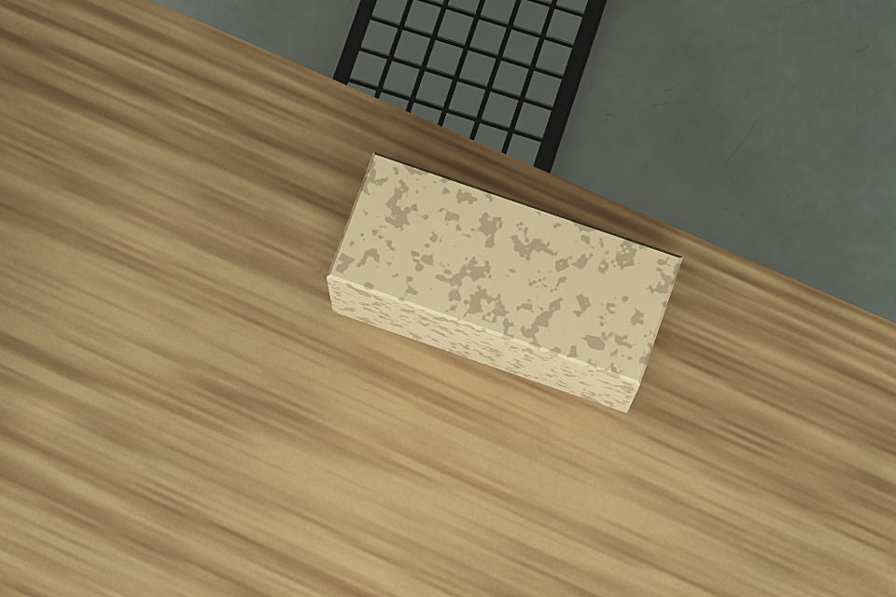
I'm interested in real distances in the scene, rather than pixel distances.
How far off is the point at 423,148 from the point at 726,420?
0.368ft

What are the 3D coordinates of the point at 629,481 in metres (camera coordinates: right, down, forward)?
(0.049, 0.049, 0.613)

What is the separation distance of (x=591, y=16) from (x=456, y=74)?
8.2 cm

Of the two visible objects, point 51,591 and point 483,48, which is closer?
point 51,591

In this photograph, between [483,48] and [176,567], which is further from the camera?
[483,48]

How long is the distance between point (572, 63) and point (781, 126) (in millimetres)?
122

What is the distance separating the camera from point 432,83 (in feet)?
4.116

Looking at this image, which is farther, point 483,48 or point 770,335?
point 483,48

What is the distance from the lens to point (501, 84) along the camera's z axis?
4.116 feet

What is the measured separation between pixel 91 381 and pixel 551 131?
0.662m

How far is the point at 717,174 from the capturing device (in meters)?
1.261

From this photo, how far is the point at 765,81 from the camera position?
4.179 feet

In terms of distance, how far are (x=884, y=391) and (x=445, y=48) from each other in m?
0.671

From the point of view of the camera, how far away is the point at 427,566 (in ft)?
1.992

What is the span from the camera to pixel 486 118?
4.102ft

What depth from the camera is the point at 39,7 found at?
642 mm

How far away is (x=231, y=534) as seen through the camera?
0.609 m

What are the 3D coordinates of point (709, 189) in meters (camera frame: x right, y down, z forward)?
(0.144, -0.060, 1.259)

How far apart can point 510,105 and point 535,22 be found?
0.165ft

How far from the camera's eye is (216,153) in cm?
63.3

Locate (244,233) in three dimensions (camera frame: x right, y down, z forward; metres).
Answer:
(-0.056, -0.018, 0.628)
